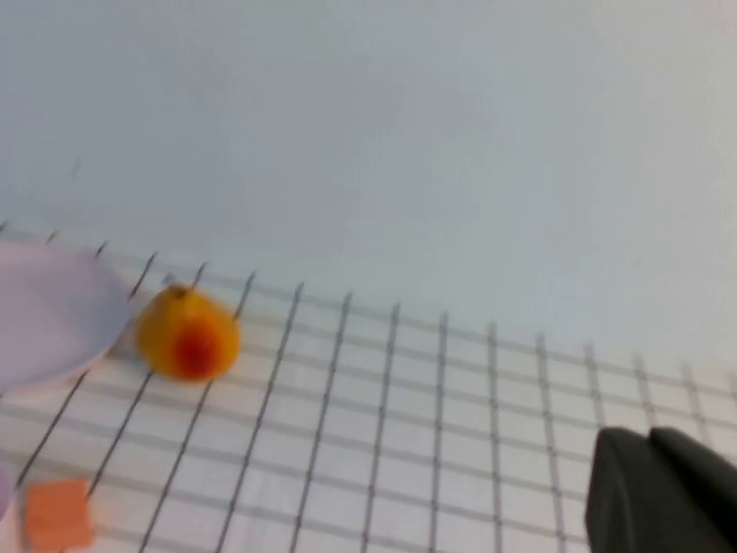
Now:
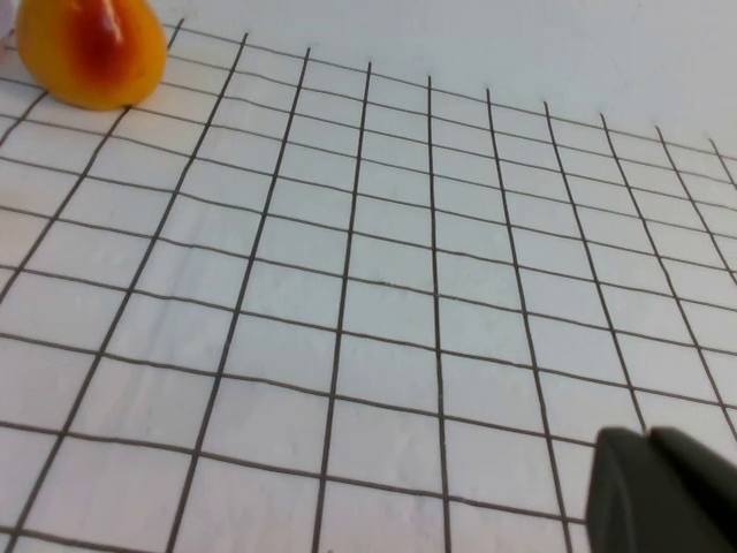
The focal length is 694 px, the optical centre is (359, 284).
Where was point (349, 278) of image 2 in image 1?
[369, 536]
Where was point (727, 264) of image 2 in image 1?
hidden
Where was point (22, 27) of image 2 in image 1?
[144, 335]
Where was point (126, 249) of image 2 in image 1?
[212, 519]
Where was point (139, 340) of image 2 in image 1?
out of view
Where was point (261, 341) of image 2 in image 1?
out of view
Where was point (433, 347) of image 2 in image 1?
out of view
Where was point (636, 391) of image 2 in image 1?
out of view
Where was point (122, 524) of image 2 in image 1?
out of view
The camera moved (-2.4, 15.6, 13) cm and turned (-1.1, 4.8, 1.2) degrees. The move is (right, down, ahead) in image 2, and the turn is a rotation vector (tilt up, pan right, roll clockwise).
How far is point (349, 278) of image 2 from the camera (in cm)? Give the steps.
Match in image 1: (369, 536)
Lens distortion: small
With the camera's turn undone = (369, 536) rotated by (1.1, -4.8, -1.2) degrees = (316, 522)
Shift in y = 522 − 278 = 244 px
Pixels from centre = 522 − 284 = 238 px
Depth = (focal length × move down − pixels from centre × move ahead) ÷ shift = (694 × 15.6 − 238 × 13) ÷ 244 = (10826.4 − 3094) ÷ 244 = 7732.4 ÷ 244 = 31.7 cm
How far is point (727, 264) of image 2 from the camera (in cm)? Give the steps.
Match in image 1: hidden, so can't triangulate
Depth ≈ 40.2 cm
